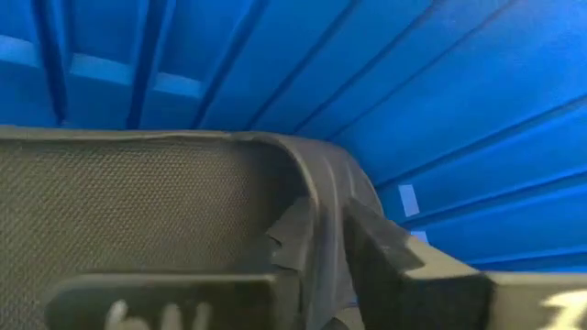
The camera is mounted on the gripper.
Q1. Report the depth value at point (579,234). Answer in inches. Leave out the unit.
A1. 5

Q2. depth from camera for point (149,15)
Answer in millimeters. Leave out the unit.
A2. 109

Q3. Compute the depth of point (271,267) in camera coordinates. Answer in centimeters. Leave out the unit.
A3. 6

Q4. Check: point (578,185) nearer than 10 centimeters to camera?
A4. No

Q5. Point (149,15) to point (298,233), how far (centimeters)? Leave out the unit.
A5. 10

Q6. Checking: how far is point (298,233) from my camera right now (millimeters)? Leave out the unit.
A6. 77

